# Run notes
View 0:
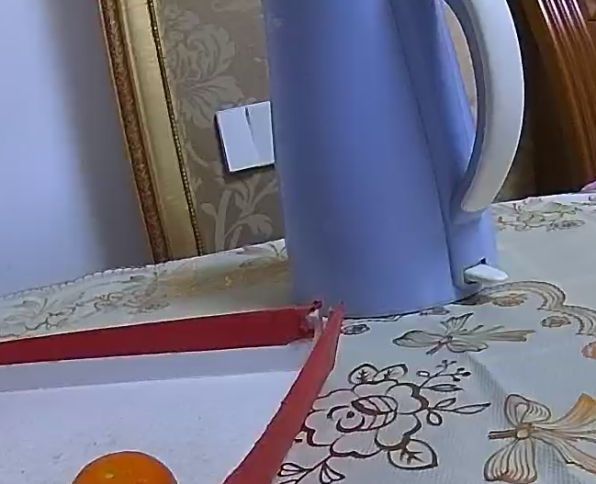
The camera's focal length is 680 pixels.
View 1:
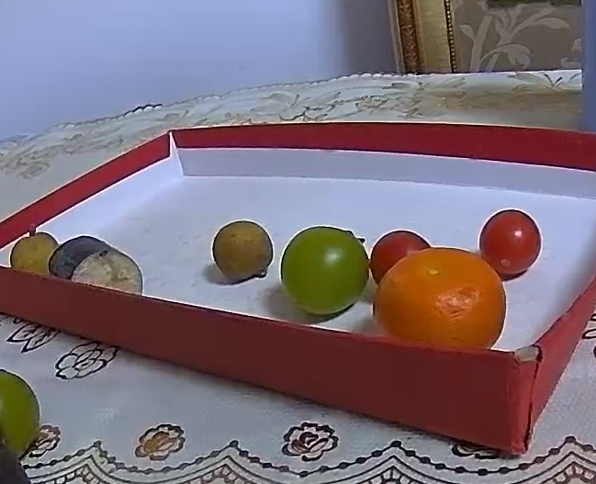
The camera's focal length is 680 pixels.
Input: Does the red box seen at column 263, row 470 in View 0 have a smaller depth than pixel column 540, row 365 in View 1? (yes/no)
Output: no
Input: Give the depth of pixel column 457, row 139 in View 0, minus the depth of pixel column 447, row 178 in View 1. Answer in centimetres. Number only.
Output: 5.5
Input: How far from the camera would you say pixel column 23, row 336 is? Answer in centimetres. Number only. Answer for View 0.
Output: 56.3
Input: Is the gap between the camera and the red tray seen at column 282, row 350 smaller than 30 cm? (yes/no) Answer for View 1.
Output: yes
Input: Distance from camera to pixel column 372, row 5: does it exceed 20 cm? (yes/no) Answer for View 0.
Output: yes
